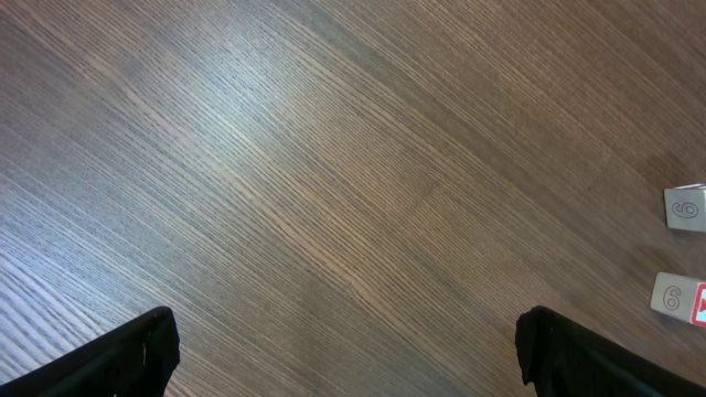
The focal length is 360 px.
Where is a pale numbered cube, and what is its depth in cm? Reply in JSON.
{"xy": [685, 197], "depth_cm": 25.5}
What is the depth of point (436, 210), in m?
0.258
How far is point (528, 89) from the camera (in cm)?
26.3
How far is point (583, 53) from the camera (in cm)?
26.7
